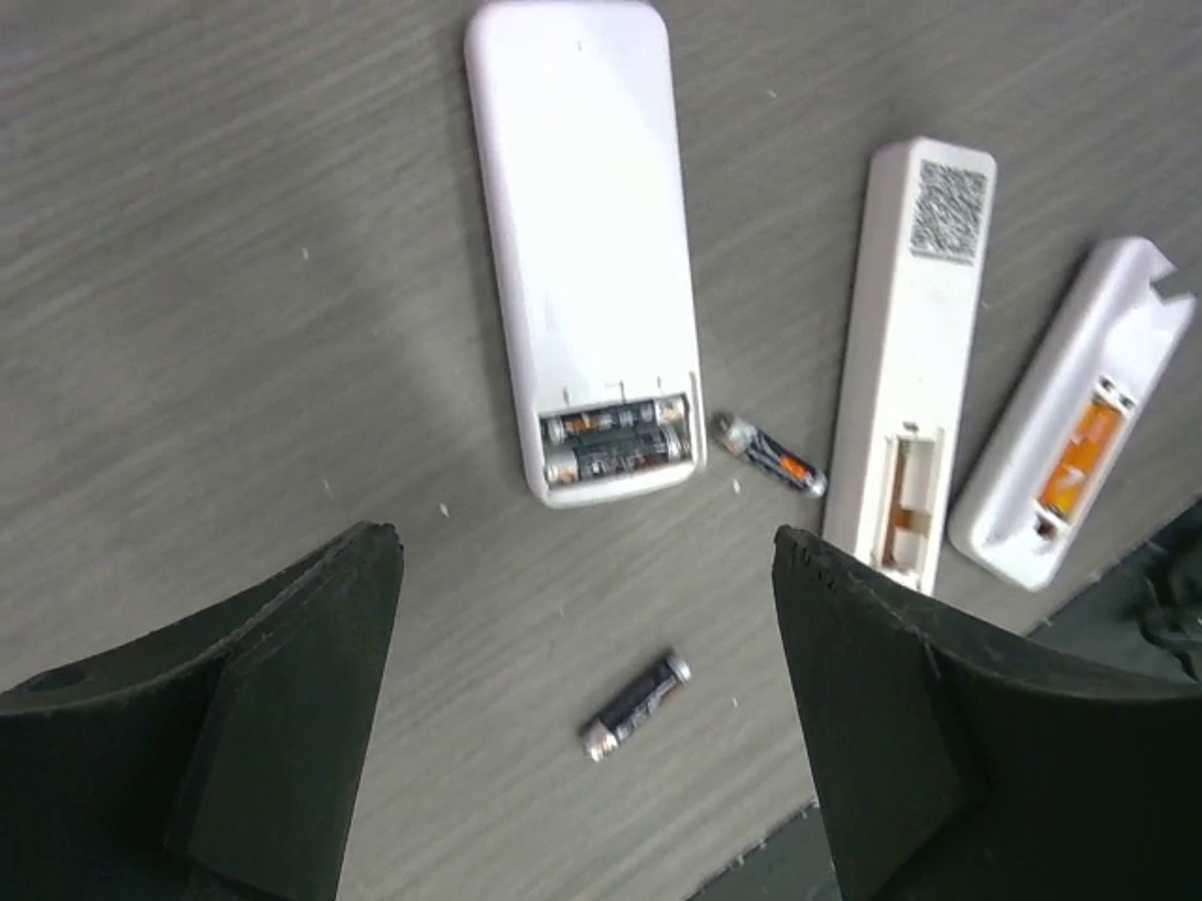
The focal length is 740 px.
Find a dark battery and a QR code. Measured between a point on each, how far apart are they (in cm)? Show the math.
Dark battery: pixel (662, 412), depth ≈ 21.5 cm
QR code: pixel (949, 211), depth ≈ 22.7 cm
Difference across the image ≈ 11.0 cm
Depth difference = 22.7 - 21.5 = 1.2 cm
Straight-line distance = sqrt(difference across the image^2 + depth difference^2) = sqrt(11.0^2 + 1.2^2) = 11.1 cm
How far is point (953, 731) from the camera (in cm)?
7.5
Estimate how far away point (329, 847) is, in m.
0.110
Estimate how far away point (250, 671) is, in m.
0.084
